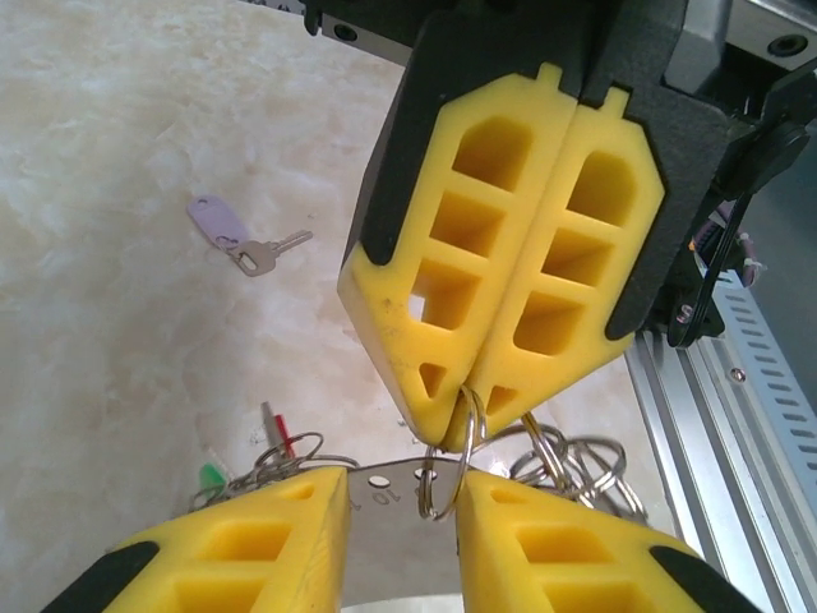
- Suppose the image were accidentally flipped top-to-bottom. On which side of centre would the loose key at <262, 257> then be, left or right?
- Left
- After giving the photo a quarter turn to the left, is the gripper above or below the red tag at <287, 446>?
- Above
